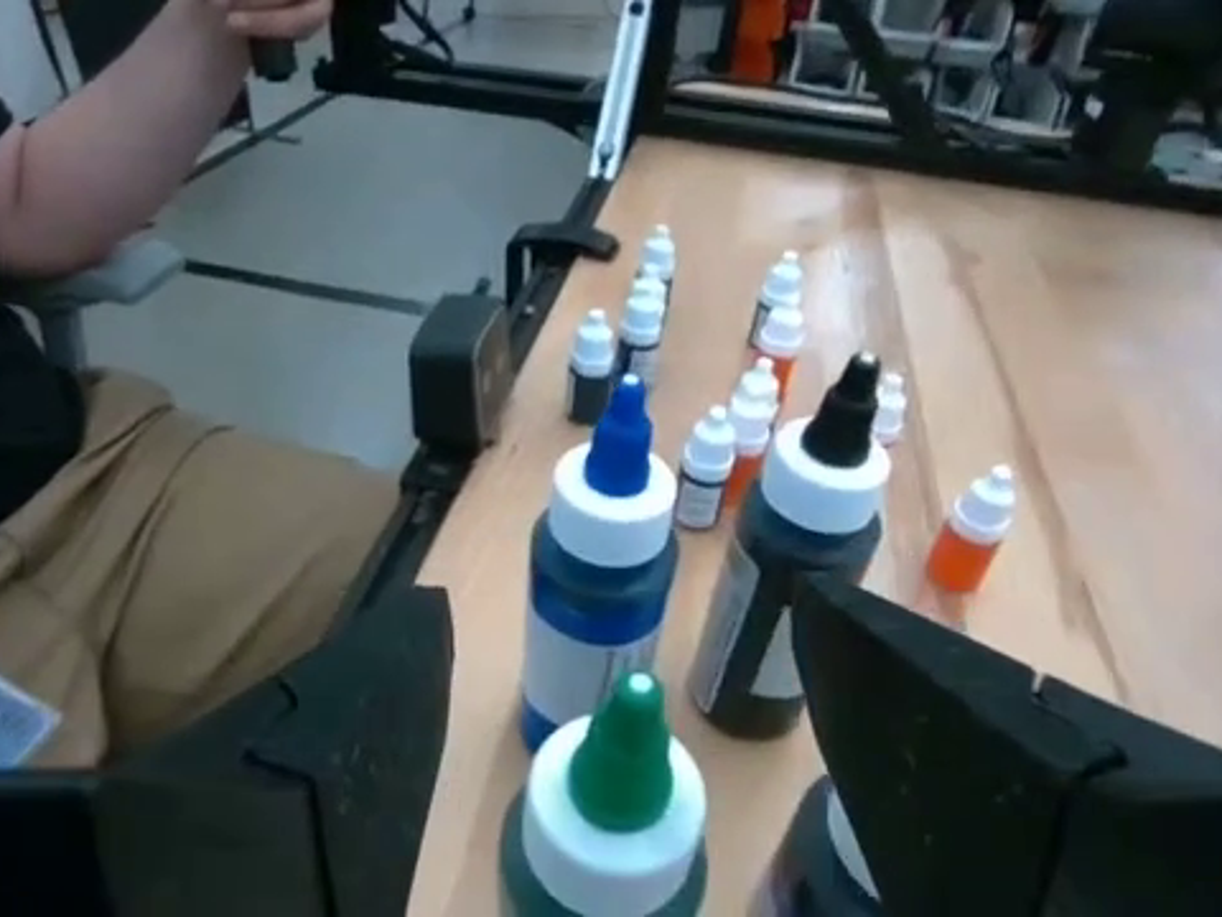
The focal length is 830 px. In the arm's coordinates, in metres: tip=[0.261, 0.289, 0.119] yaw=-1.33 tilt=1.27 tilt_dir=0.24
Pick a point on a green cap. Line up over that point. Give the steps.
Green cap: at (619, 762)
Where the gripper would land: (610, 736)
Gap right in the image: about 0.001 m
Gap up in the image: about -0.002 m
Image right, in the arm's axes = (cos(yaw), sin(yaw)) = (cos(-1.33), sin(-1.33)) = (0.238, -0.971)
Image up, in the arm's axes = (-sin(yaw), cos(yaw)) = (0.971, 0.238)
Move = gap right * image right + gap up * image up = 0.001 * (0.238, -0.971) + (-0.002) * (0.971, 0.238) = (-0.002, -0.001) m
Goal = tip + move = (0.261, 0.289) + (-0.002, -0.001) = (0.259, 0.288) m
Distance to move = sqrt((-0.002)^2 + (-0.001)^2) = 0.002 m
Lined up to begin with (within 0.02 m)? 0.002 < 0.02, so yes
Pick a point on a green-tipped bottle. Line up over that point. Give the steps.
Green-tipped bottle: at (602, 857)
Where the gripper would land: (610, 736)
Gap right in the image: about 0.000 m
Gap up in the image: about -0.010 m
Image right, in the arm's axes = (cos(yaw), sin(yaw)) = (cos(-1.33), sin(-1.33)) = (0.238, -0.971)
Image up, in the arm's axes = (-sin(yaw), cos(yaw)) = (0.971, 0.238)
Move = gap right * image right + gap up * image up = 0.000 * (0.238, -0.971) + (-0.010) * (0.971, 0.238) = (-0.010, -0.002) m
Goal = tip + move = (0.261, 0.289) + (-0.010, -0.002) = (0.251, 0.287) m
Distance to move = sqrt((-0.010)^2 + (-0.002)^2) = 0.010 m
Lined up to begin with (within 0.02 m)? 0.010 < 0.02, so yes
